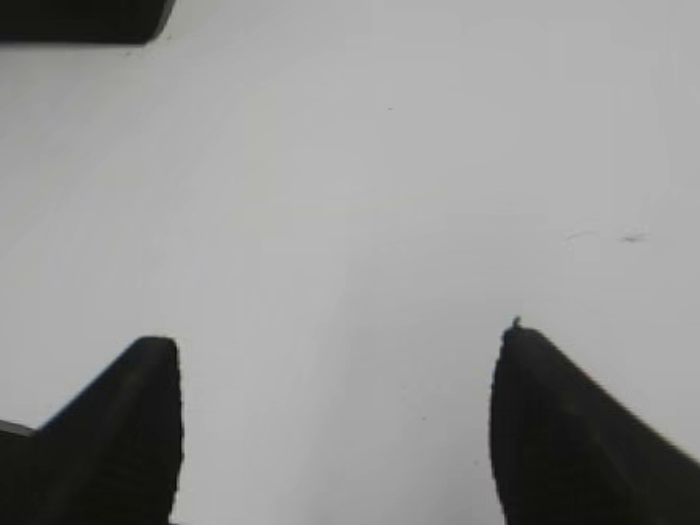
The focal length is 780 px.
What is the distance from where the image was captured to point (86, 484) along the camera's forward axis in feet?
0.262

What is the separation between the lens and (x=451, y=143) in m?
0.310

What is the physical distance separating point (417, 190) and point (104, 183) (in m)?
0.124

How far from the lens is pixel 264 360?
269 millimetres

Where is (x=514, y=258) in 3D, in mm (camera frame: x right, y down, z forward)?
(60, -2, 285)

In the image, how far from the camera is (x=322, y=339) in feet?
0.891

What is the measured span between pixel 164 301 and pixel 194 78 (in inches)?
4.04

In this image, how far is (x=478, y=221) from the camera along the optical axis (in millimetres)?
293

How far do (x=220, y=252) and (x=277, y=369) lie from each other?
51 mm

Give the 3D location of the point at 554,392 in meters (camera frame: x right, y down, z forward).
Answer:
(0.025, 0.016, 0.098)

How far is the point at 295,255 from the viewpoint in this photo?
287mm

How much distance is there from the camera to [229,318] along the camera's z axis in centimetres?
27.5

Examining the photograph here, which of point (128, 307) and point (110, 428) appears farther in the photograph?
point (128, 307)

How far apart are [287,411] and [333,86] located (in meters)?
0.139

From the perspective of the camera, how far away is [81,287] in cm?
29.1

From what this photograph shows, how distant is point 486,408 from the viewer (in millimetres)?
258

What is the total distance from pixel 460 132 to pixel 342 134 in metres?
0.047

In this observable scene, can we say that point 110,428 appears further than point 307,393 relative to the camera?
No

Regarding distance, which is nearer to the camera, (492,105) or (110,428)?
(110,428)

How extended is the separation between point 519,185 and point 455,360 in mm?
77

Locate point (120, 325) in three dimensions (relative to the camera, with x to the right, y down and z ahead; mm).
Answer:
(-83, 22, 282)
